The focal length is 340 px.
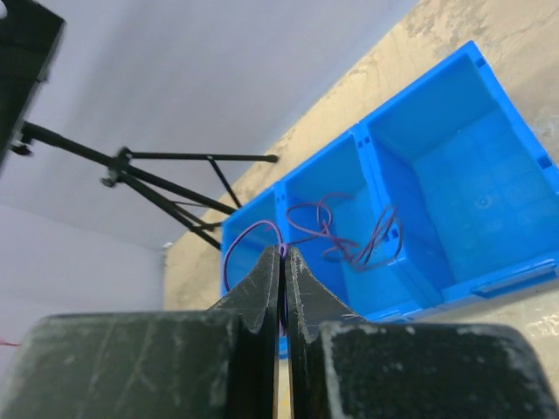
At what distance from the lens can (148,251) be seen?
1083 millimetres

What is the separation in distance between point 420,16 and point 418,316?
51.0 centimetres

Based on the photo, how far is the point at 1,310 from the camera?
0.74m

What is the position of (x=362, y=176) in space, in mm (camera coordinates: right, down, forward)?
(116, -58, 523)

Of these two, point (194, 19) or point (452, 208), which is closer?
point (452, 208)

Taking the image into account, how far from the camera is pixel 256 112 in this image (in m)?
0.77

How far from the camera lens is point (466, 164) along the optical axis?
0.43 meters

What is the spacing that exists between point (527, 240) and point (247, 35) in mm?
570

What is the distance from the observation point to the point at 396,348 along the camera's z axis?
0.103 feet

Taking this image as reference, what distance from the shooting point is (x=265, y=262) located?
0.402 feet

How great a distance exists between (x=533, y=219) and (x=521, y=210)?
0.01 meters

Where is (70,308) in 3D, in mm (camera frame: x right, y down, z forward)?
(-529, 229, 831)

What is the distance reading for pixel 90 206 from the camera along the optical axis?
3.004ft

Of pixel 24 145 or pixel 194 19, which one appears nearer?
pixel 24 145

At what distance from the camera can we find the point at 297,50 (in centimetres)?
67.9

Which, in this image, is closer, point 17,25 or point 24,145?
point 17,25

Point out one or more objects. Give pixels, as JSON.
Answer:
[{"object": "purple strand", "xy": [246, 229]}]

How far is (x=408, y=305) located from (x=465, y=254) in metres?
0.10
